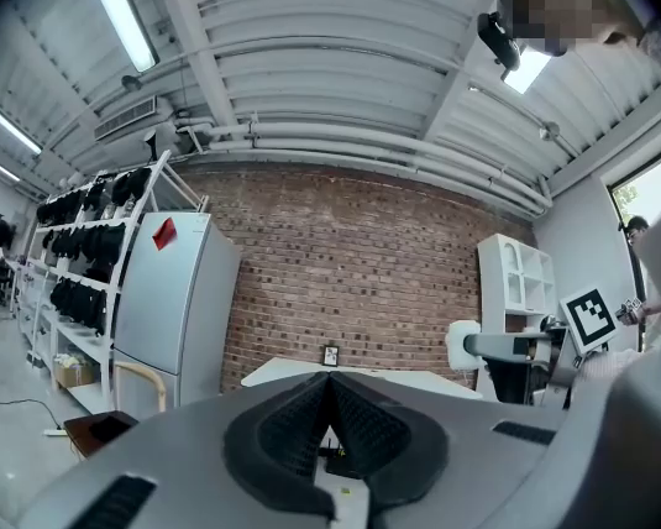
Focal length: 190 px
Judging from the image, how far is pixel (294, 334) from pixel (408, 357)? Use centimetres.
91.2 cm
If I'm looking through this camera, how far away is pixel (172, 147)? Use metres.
1.525 m
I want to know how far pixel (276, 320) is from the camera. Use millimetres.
1341 mm
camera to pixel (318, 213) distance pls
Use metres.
1.626 m
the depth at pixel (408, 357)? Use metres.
1.307 m
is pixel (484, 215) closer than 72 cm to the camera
No
